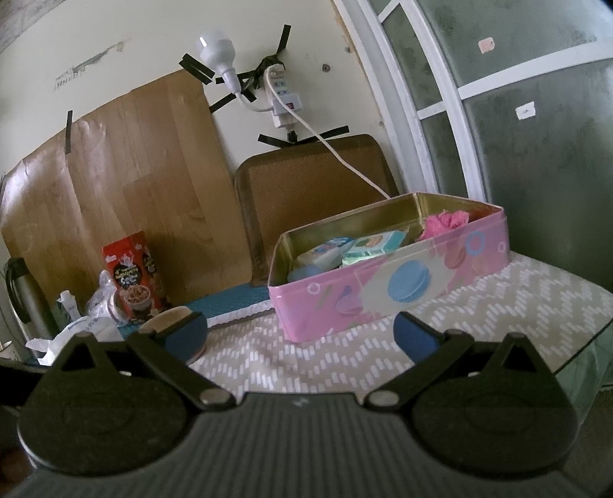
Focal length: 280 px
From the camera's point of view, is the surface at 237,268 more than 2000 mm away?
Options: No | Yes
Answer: No
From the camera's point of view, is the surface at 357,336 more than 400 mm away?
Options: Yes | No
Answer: No
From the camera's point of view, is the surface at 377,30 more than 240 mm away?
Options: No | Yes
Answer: Yes
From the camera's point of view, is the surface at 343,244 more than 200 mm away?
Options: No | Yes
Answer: Yes
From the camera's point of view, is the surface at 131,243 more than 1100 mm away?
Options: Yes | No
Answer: No
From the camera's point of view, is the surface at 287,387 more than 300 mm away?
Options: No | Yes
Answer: No
